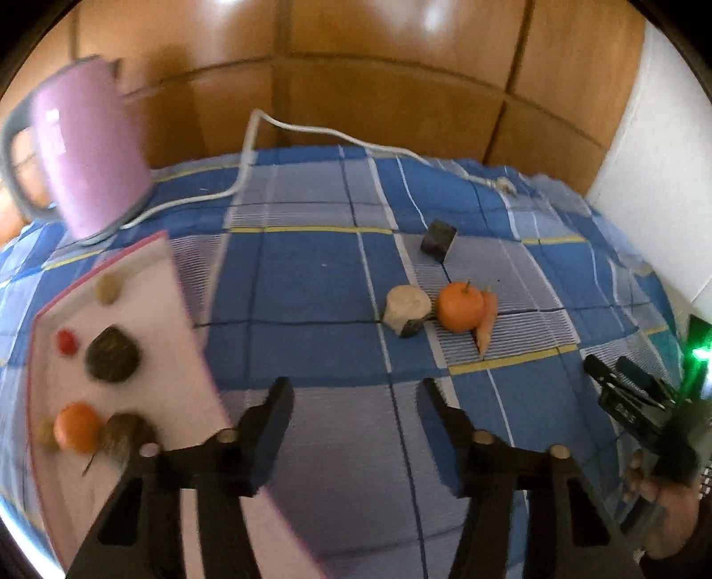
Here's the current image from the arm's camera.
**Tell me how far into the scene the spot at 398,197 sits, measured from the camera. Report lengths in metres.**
0.317m

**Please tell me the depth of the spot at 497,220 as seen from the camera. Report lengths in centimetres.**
31.1cm

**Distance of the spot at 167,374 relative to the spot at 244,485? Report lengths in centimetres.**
13.7cm

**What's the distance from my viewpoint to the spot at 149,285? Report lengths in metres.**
0.194m

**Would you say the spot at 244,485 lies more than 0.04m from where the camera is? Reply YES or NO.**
YES

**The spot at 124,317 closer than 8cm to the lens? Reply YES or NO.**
NO

